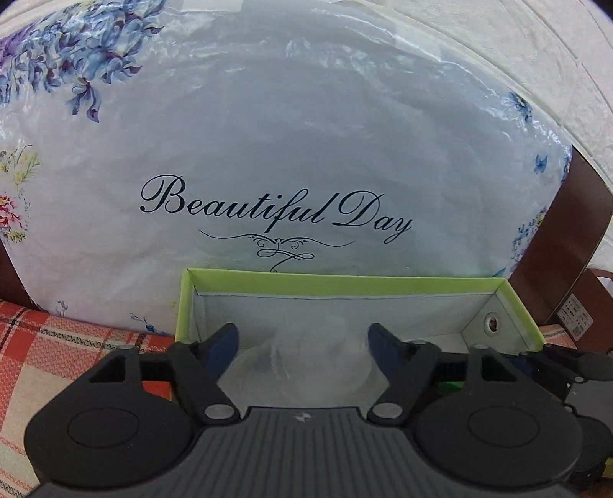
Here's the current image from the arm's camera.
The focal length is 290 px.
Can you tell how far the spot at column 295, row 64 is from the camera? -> 4.5 in.
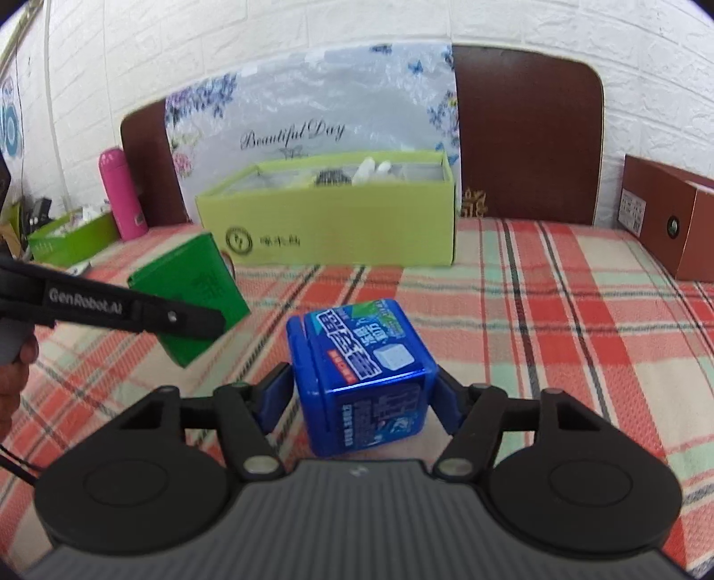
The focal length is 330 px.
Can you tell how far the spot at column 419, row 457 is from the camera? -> 6.2 in.
